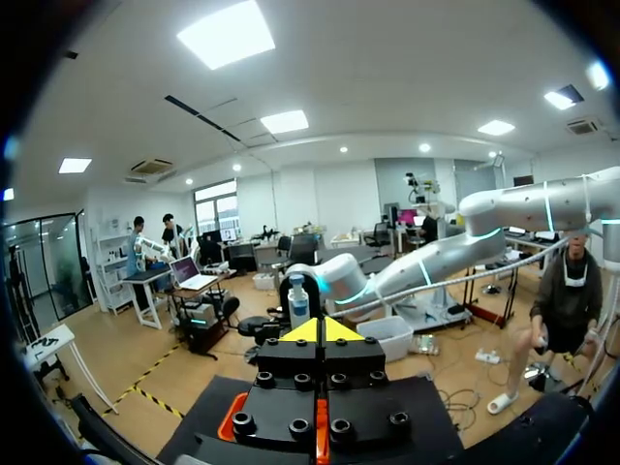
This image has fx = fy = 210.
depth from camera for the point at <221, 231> approximately 17.1 feet
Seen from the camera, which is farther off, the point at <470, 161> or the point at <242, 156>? the point at <470, 161>
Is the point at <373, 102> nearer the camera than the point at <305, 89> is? no
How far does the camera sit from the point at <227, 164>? approximately 12.2 feet
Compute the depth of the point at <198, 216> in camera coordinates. approximately 17.0 feet
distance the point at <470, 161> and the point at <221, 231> approximately 24.7 feet
